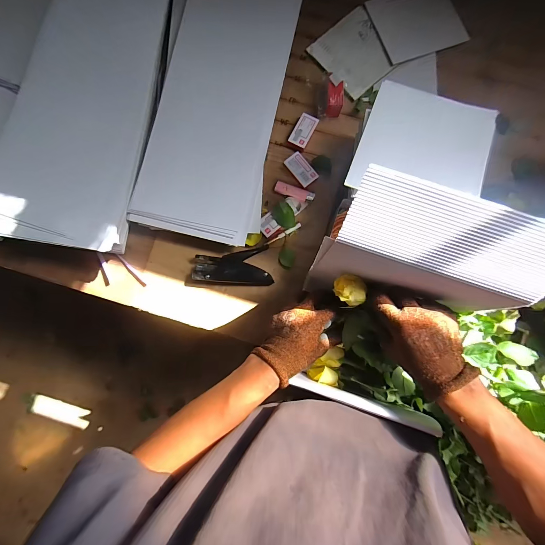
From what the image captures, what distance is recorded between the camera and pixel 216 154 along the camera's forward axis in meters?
0.561

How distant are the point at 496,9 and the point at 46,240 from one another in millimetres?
1009

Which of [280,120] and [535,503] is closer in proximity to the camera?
[535,503]

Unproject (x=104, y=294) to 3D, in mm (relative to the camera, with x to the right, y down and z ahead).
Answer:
(-334, 42, 553)

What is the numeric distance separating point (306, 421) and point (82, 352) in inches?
60.65

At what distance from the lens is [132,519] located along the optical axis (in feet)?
0.741

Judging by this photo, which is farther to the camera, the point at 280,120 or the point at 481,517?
the point at 280,120

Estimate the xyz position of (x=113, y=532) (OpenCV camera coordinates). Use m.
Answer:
(-0.120, 0.196, 0.210)

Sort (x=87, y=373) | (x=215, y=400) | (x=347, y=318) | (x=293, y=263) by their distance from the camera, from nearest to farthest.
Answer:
(x=215, y=400), (x=347, y=318), (x=293, y=263), (x=87, y=373)

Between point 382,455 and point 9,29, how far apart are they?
108.3 centimetres

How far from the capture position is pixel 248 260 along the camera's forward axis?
1.791 ft

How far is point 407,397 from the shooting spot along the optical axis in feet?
1.392

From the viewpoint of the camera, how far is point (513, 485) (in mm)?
278

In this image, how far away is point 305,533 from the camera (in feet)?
0.669

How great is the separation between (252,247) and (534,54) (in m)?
0.693

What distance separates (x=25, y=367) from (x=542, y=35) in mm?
2307

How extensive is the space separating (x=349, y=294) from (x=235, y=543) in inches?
10.03

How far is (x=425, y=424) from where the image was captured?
1.171 ft

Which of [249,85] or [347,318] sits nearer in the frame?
[347,318]

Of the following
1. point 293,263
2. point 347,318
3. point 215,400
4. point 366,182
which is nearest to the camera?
point 366,182

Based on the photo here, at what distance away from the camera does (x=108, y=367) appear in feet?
4.549

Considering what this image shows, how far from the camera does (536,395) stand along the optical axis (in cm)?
35.8

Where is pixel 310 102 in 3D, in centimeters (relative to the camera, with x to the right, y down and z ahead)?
(7.8, -35.4, 57.6)
